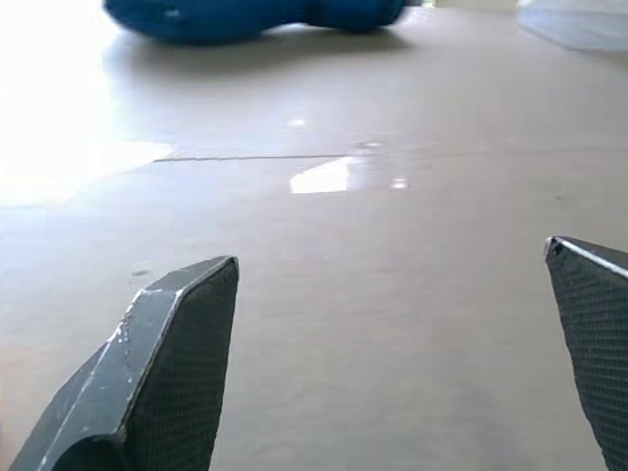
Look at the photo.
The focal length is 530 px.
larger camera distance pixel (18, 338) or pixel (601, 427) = pixel (18, 338)
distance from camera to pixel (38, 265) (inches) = 9.2
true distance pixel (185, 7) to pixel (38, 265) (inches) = 12.4
